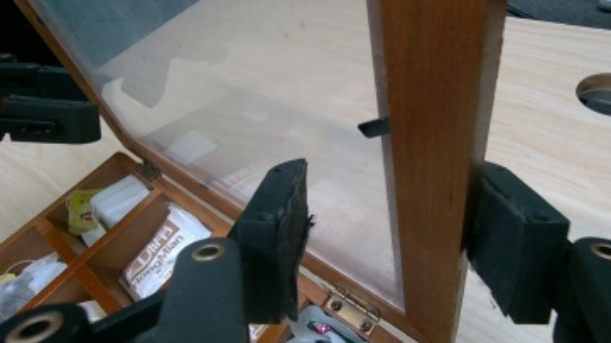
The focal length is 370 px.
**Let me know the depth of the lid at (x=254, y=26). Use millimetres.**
Roughly 79 millimetres from the viewpoint.

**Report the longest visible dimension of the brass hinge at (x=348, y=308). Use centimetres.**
Somewhere around 2.5 centimetres.

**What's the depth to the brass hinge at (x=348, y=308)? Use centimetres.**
The brass hinge at (x=348, y=308) sits about 16.0 centimetres away.

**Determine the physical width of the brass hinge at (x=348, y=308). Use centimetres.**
Probably around 1.1 centimetres.

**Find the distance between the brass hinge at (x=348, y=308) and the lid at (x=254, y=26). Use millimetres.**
Around 125 millimetres, point to point.

